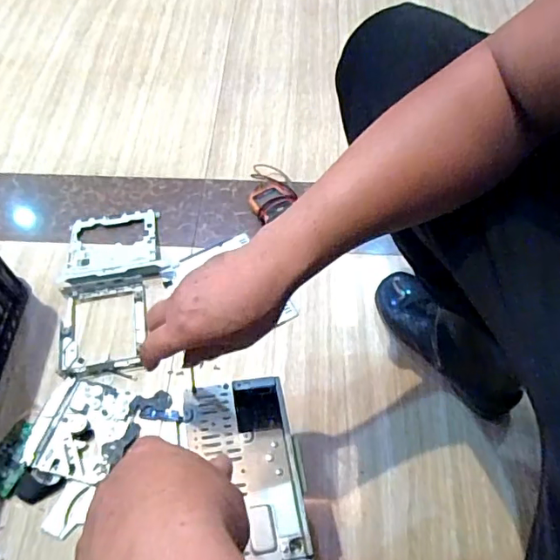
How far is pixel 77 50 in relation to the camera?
3.626 feet

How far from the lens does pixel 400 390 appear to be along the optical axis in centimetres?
71.3

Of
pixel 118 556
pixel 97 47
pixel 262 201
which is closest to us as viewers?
pixel 118 556

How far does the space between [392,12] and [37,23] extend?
3.267 feet

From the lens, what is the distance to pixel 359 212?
0.378 meters

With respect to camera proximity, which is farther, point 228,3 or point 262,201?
point 228,3

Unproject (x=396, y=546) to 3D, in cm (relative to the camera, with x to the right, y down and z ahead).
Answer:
(14.1, 32.2, 61.4)

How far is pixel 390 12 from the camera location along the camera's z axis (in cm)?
48.2

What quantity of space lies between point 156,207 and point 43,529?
1.691ft

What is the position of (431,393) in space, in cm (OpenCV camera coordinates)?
(21.0, 15.7, 70.5)

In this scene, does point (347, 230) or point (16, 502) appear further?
point (16, 502)

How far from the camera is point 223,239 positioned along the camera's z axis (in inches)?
33.55

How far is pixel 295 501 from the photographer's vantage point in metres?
0.468

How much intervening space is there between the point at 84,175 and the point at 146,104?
223 millimetres

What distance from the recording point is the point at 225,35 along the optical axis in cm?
116.9

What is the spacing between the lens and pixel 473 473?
65.2 cm

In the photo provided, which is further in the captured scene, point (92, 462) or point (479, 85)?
point (92, 462)

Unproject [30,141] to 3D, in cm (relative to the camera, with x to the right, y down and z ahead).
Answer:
(-48.9, -27.1, 99.4)

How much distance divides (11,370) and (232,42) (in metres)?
0.837

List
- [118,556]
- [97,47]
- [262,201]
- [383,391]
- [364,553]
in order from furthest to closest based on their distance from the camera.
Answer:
[97,47]
[262,201]
[383,391]
[364,553]
[118,556]

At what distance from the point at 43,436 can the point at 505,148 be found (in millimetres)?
640

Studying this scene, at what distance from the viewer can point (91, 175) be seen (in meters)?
0.943

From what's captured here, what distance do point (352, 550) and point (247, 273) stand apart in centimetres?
41.5
